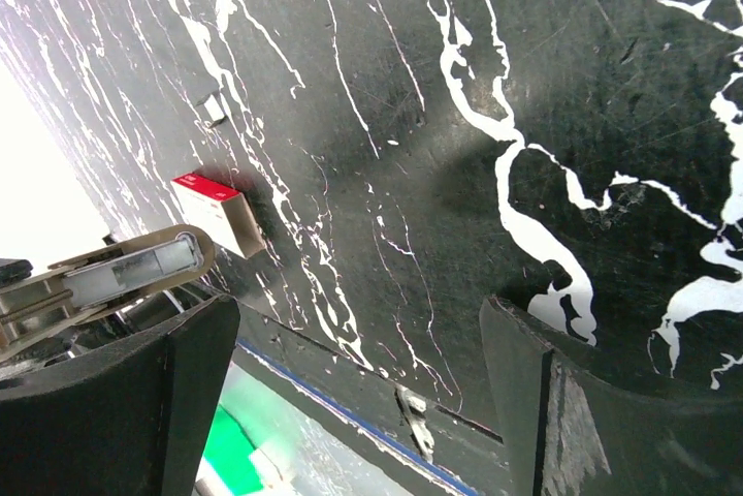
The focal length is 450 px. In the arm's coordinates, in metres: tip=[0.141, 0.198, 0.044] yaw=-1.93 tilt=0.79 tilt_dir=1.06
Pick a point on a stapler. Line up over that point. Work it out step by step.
Stapler: pixel (86, 284)
Going straight down, the gripper lands at: (420, 255)
Gap right in the image ≈ -0.097 m
Gap up in the image ≈ -0.018 m
Image right, in the arm's axes = (cos(yaw), sin(yaw)) = (cos(-1.93), sin(-1.93)) = (-0.352, -0.936)
Image up, in the arm's axes = (-sin(yaw), cos(yaw)) = (0.936, -0.352)
Move = gap right * image right + gap up * image up = -0.097 * (-0.352, -0.936) + (-0.018) * (0.936, -0.352) = (0.017, 0.097) m
New position = tip + move = (0.141, 0.198) + (0.017, 0.097) = (0.158, 0.295) m
Distance to move = sqrt(0.017^2 + 0.097^2) = 0.098 m
Lined up before moving (within 0.02 m)? 0.098 >= 0.02, so no
